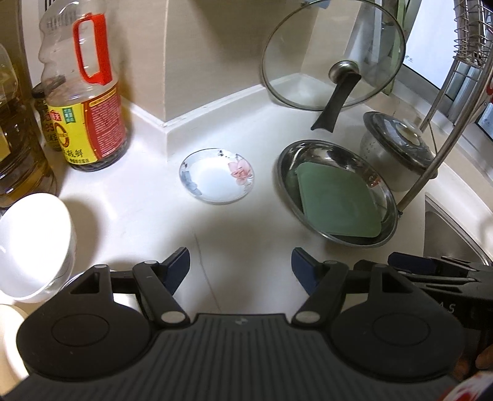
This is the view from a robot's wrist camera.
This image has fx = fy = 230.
Input: Taking the camera as the origin, where is the sauce bottle? Express it as x, y, z in centimetres along x right, y down, z forward.
Output: (-18.7, -12.5, 21.3)
